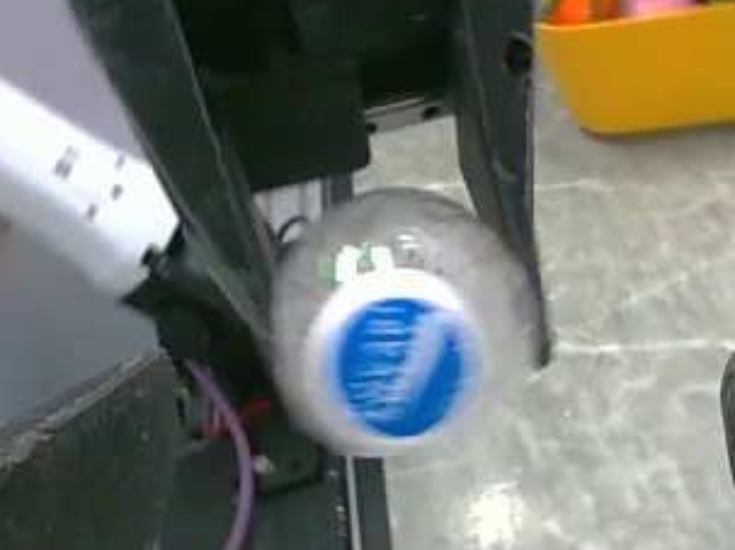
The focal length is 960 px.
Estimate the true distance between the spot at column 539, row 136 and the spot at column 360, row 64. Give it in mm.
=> Roughly 454 millimeters.
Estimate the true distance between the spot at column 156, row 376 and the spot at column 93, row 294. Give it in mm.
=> Roughly 670 millimeters.
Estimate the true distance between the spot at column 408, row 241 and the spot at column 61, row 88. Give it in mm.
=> Roughly 721 millimeters.
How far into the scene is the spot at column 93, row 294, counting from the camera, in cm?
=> The depth is 78.9 centimeters.
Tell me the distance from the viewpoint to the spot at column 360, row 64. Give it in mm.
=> It's about 267 millimeters away.
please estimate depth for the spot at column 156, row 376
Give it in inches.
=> Approximately 5.7 inches.
